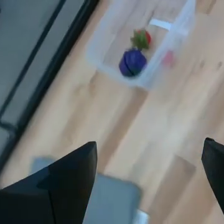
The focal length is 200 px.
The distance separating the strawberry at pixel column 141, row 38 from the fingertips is 11.2in.
